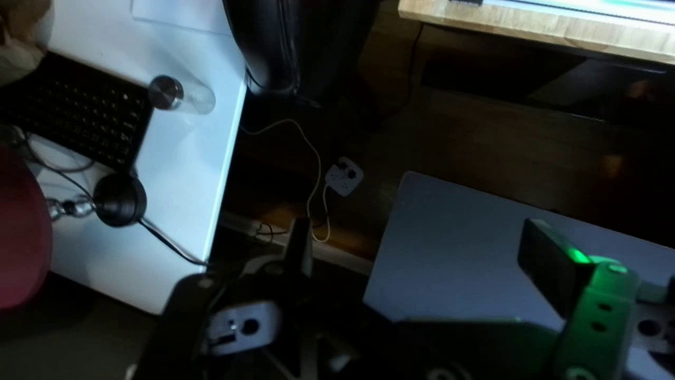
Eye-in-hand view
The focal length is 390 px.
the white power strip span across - 4.1 inches.
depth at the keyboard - 22.4 inches.
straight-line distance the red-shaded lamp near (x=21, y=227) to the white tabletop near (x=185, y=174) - 8.1 inches.
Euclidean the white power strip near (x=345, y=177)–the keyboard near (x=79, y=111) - 30.4 inches.
